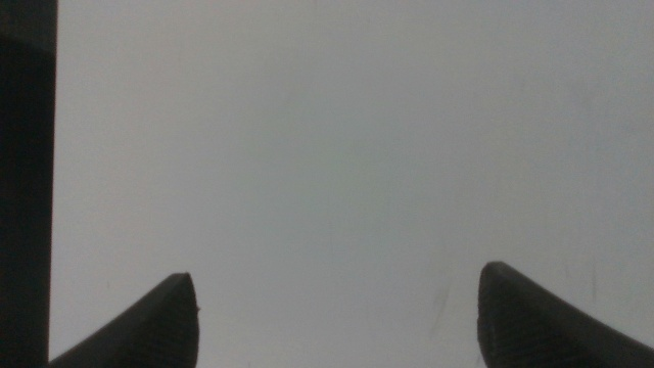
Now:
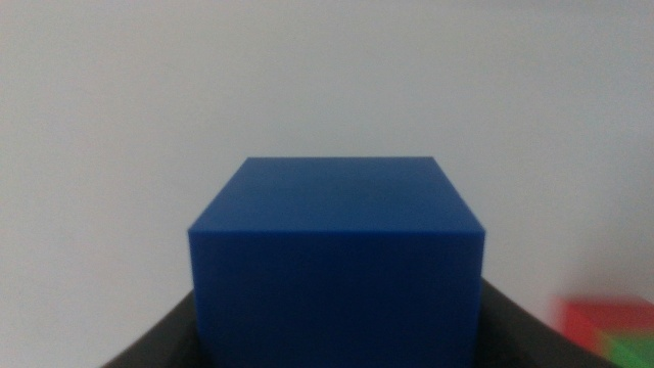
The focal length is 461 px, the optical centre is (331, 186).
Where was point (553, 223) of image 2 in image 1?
out of view
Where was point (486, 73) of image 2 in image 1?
out of view
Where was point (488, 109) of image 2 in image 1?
out of view
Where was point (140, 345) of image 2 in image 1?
on the gripper
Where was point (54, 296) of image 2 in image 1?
[290, 60]
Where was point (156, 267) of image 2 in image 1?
[389, 27]
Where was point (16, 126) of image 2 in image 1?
out of view
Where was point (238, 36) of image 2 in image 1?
out of view
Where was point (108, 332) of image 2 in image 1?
[342, 92]
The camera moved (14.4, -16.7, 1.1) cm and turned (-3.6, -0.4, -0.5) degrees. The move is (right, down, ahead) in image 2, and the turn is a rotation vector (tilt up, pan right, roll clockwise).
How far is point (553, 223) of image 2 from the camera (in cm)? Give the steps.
Match in image 1: out of view, so can't triangulate
Depth by eye ≈ 26.0 cm
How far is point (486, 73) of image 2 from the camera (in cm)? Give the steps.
Match in image 1: out of view, so can't triangulate
Depth by eye ≈ 25.7 cm
